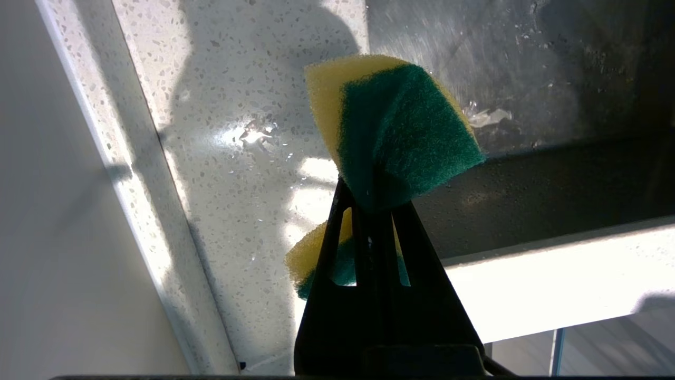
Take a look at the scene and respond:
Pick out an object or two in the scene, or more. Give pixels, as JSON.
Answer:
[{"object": "sponge", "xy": [401, 132]}]

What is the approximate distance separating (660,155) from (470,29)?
0.30m

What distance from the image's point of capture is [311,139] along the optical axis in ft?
0.83

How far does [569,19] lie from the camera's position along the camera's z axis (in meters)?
0.45

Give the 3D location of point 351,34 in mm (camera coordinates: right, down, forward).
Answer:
(10, -109, 230)

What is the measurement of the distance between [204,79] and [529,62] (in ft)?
1.43

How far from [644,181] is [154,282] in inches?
19.92

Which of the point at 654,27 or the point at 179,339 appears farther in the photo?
the point at 654,27

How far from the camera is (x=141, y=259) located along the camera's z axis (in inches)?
8.75

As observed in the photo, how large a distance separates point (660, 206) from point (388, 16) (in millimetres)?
365

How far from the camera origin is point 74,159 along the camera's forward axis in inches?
7.01

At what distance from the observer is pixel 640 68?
1.569 feet

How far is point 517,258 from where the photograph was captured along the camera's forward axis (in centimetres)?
30.8

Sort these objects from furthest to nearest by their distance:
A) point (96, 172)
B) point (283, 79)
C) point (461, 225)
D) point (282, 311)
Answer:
point (461, 225)
point (282, 311)
point (283, 79)
point (96, 172)

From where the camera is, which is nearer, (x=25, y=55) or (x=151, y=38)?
(x=25, y=55)

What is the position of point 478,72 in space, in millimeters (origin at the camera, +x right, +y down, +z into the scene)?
(192, -168, 460)

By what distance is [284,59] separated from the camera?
0.23 m

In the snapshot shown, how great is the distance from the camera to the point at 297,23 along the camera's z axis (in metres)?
0.22
